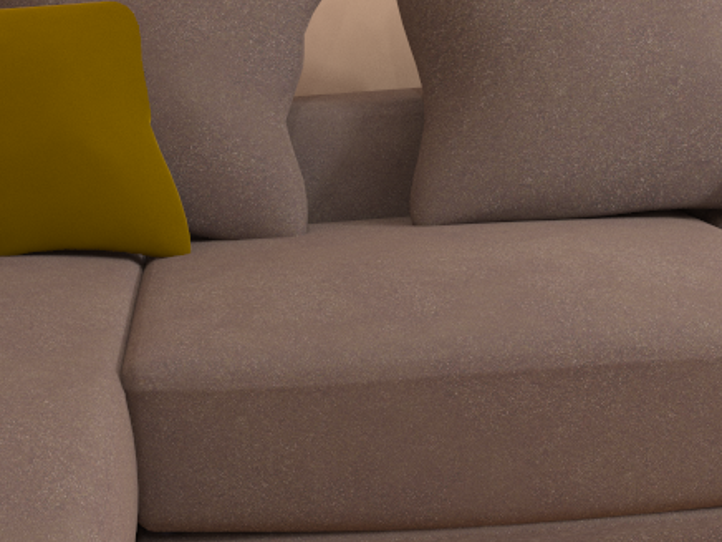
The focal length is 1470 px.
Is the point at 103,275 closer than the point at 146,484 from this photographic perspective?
No

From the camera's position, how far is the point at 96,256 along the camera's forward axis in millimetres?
2544

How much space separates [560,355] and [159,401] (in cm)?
51

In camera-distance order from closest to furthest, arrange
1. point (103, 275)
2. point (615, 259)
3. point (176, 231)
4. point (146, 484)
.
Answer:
point (146, 484), point (615, 259), point (103, 275), point (176, 231)

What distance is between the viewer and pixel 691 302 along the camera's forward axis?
199 cm

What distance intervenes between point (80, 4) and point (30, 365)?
106 centimetres

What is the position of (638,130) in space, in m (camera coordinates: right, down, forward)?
(0.47, -0.24, 2.57)

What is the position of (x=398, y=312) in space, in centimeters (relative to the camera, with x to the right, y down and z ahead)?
(5, 6, 198)

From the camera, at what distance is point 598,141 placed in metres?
2.57

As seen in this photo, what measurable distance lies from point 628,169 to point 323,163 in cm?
58

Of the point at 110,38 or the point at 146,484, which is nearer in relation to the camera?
the point at 146,484

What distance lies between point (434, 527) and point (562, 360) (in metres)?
0.28

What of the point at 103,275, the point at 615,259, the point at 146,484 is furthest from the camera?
the point at 103,275

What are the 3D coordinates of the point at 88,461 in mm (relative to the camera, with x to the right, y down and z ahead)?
(-288, 202, 1531)

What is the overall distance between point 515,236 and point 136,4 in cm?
85

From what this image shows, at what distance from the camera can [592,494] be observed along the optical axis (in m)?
1.93

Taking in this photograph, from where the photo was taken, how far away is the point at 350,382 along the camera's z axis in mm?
1864

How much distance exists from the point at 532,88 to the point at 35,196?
34.4 inches

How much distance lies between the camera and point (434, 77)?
8.87 feet

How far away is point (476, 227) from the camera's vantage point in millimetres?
2545

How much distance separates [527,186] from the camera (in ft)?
8.47

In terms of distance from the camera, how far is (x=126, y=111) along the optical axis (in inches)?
101

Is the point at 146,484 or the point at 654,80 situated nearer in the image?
the point at 146,484
